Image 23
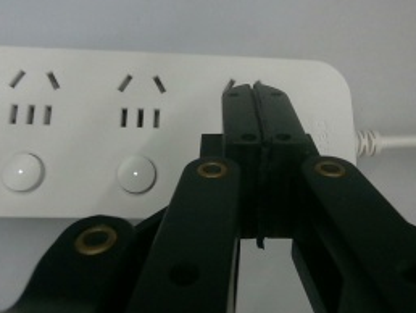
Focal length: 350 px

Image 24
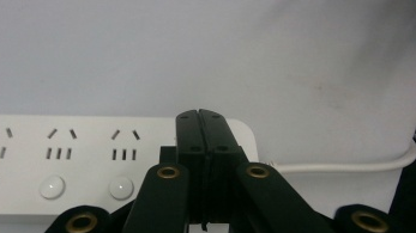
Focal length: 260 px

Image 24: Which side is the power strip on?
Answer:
left
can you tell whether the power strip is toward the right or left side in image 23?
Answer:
left
